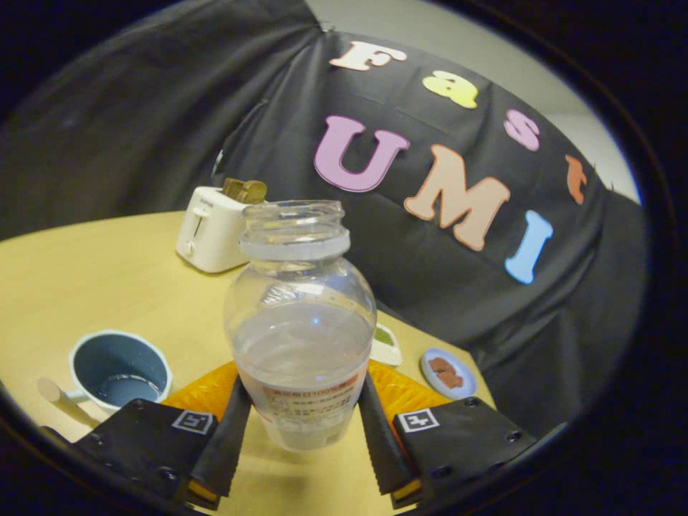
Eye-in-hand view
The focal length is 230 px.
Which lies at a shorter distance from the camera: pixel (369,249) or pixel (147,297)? Pixel (147,297) is nearer the lens.
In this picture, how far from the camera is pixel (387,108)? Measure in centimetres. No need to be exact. 73 centimetres or so.
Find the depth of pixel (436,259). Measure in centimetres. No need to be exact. I'd estimate 77 centimetres.
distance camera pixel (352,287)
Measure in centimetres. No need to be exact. Its depth is about 9 centimetres.
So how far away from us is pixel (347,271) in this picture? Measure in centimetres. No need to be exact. Somewhere near 9 centimetres.
